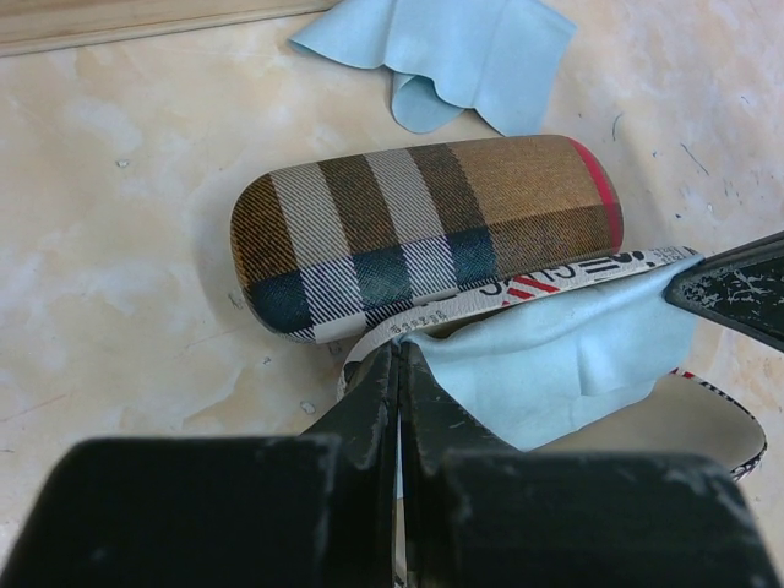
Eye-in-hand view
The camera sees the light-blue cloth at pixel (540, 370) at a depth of 7.0 inches.
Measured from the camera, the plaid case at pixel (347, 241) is 5.9 inches away.
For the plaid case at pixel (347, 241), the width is 2.1 inches.
